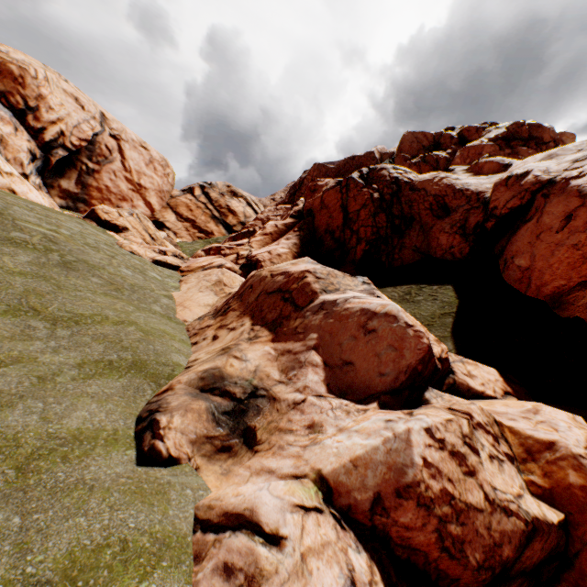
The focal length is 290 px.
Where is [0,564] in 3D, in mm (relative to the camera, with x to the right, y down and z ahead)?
(-4743, 4386, 4750)

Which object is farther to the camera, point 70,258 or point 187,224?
point 187,224

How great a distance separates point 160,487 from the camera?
681 centimetres

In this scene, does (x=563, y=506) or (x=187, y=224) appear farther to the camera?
(x=187, y=224)

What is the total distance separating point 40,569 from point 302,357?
7736 millimetres

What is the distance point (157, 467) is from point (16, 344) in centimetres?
630

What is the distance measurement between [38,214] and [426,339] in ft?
79.4

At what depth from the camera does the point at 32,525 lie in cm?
532

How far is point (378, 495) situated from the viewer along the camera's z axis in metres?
6.66

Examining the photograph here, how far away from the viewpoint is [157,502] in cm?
649

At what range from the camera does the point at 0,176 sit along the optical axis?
25.1 m

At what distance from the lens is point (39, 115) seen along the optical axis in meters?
31.1

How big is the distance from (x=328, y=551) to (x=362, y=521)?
1.05 meters

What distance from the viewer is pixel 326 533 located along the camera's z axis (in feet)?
20.0

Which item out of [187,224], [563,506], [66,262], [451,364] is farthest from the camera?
[187,224]

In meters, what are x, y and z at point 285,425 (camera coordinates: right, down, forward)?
(-0.23, 3.95, 8.80)

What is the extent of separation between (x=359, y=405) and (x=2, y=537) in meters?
8.00

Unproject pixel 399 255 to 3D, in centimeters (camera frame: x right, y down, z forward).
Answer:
(1039, -373, 2880)

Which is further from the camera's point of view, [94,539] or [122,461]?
[122,461]

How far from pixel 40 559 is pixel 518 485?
1142cm

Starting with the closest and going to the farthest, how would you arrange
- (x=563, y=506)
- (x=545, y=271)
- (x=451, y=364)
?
(x=563, y=506) < (x=451, y=364) < (x=545, y=271)

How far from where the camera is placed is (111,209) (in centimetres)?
3192

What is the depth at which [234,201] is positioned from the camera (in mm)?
55906
